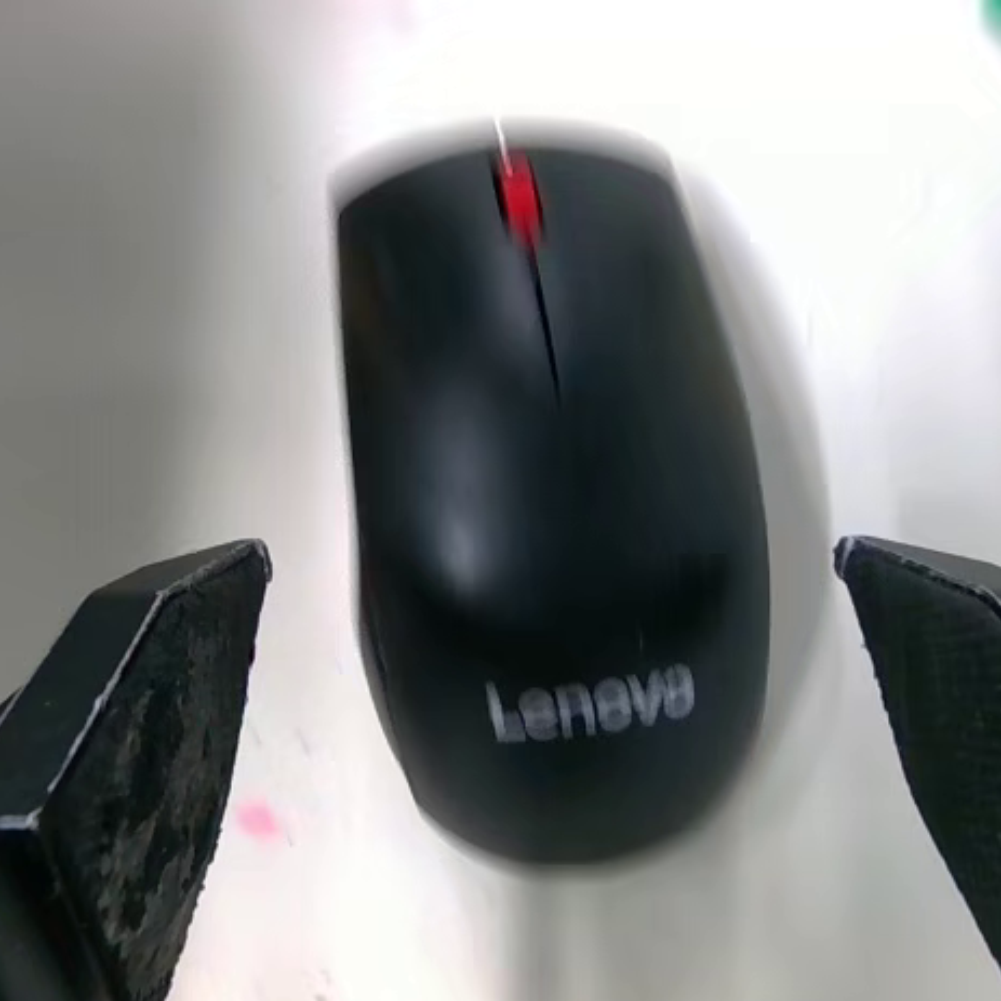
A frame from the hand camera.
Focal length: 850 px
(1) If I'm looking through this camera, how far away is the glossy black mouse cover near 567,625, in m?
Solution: 0.100 m
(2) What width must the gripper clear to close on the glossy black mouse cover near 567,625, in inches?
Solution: 2.2 in
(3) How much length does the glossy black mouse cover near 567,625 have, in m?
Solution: 0.100 m
